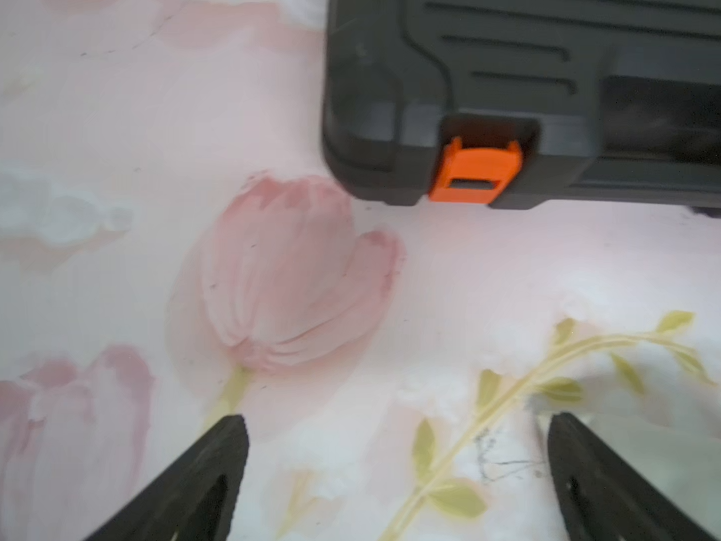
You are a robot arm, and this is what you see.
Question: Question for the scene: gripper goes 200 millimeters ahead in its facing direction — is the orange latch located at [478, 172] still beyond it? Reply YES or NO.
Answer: NO

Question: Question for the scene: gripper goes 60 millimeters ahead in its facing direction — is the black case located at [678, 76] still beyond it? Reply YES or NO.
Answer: YES

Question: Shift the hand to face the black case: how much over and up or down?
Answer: Right by 143 millimeters, up by 81 millimeters

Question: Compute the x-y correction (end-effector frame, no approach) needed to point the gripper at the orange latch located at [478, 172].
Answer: Right by 38 millimeters, up by 44 millimeters

